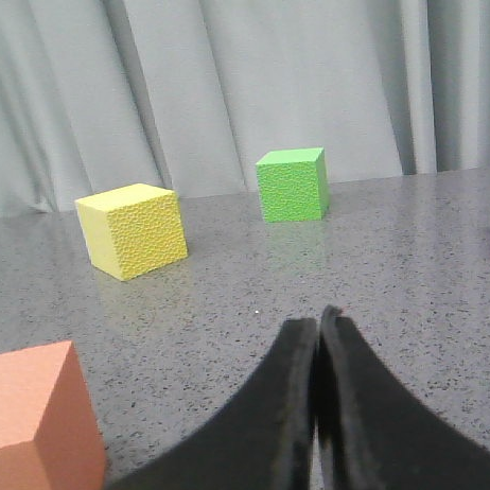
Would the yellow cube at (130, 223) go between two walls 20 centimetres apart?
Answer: Yep.
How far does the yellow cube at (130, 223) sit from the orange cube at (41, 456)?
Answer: 27.0 centimetres.
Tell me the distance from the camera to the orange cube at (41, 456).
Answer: 16.2 centimetres.
